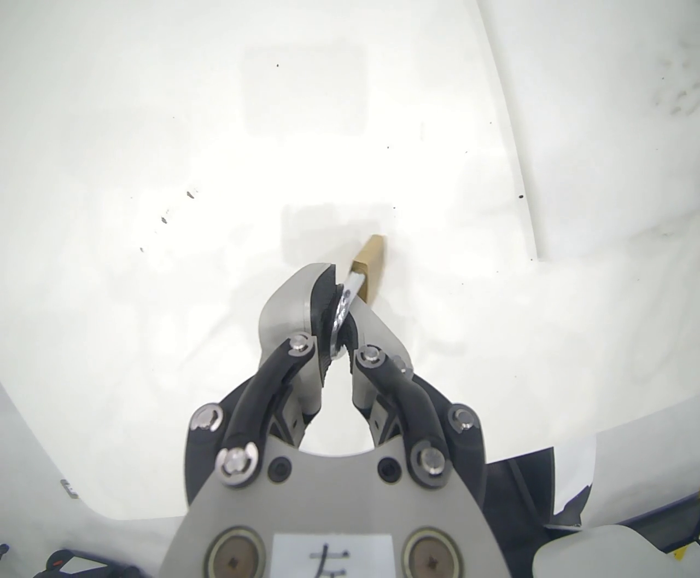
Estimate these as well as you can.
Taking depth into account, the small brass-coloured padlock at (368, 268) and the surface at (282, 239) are 2.5 in apart.
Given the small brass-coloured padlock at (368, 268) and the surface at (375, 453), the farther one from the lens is the small brass-coloured padlock at (368, 268).
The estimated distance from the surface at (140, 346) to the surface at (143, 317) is 1.0 in.
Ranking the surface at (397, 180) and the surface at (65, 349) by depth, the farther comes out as the surface at (65, 349).
